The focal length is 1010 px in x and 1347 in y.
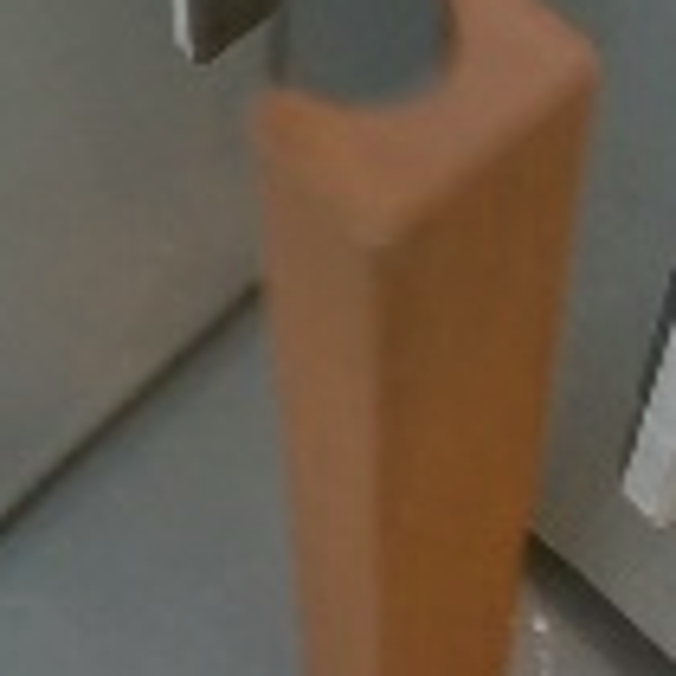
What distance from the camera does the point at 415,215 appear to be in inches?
5.52

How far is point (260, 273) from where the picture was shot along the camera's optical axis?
333 mm

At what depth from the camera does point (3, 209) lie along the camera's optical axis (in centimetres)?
29.1

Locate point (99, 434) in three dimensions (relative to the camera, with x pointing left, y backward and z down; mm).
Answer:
(73, -312, 23)

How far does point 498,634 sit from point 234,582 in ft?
0.26

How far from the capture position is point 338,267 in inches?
5.74

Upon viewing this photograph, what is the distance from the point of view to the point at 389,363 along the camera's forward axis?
152 millimetres

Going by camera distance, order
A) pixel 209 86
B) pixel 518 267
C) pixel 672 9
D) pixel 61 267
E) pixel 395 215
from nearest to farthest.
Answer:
pixel 395 215 < pixel 518 267 < pixel 672 9 < pixel 61 267 < pixel 209 86

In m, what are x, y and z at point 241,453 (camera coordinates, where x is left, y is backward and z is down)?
(0.029, -0.307, 0.027)

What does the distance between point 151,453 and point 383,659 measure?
0.13m

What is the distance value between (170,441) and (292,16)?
112 mm

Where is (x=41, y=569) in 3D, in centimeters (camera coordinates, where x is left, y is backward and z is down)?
(8.5, -28.8, 5.0)

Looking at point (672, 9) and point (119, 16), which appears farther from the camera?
point (119, 16)

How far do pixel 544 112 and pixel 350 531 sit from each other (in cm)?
6.7

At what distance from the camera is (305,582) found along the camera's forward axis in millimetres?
211

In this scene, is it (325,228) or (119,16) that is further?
(119,16)

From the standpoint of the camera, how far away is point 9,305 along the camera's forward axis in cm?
29.2

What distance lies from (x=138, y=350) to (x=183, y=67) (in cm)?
6.8

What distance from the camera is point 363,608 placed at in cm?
19.3

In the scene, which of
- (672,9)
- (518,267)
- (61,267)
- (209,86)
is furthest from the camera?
(209,86)

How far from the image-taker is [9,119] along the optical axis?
293 millimetres

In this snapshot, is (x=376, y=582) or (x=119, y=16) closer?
(x=376, y=582)

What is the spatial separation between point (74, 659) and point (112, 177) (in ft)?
0.35
